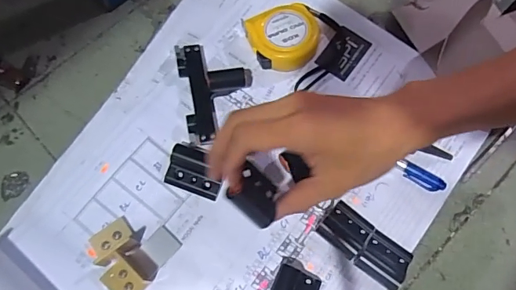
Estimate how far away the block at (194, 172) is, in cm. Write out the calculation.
Opposite edges: (168, 165), (221, 185)
Actual size: about 5.4 cm
Apparent size = sqrt((221 - 168)^2 + (185 - 165)^2) = 57 px
Focal length: about 440 px
Depth = focal length * actual size / apparent size = 440 * 5.4 / 57 = 41.7 cm
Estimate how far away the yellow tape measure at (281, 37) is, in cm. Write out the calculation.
Opposite edges: (252, 50), (318, 21)
Actual size: about 7.5 cm
Apparent size = sqrt((318 - 252)^2 + (50 - 21)^2) = 72 px
Depth = focal length * actual size / apparent size = 440 * 7.5 / 72 = 45.8 cm
